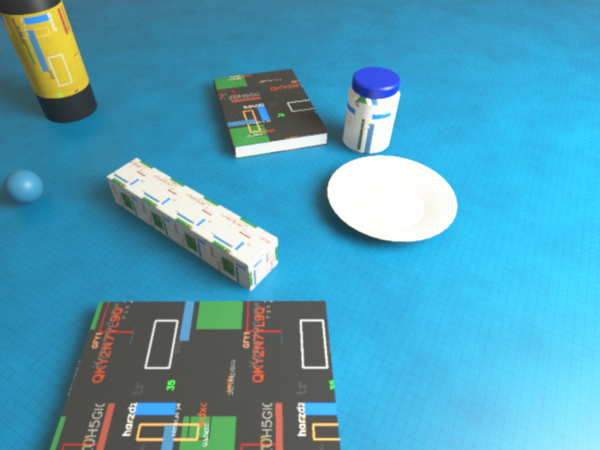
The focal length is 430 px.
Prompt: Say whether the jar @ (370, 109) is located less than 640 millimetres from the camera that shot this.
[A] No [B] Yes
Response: [B]

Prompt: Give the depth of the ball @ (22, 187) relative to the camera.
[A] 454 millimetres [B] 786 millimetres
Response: [A]

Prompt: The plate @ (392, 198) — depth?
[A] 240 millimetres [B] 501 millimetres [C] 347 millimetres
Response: [B]

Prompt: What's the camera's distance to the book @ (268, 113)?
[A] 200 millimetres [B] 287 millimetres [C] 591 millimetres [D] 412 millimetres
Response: [C]

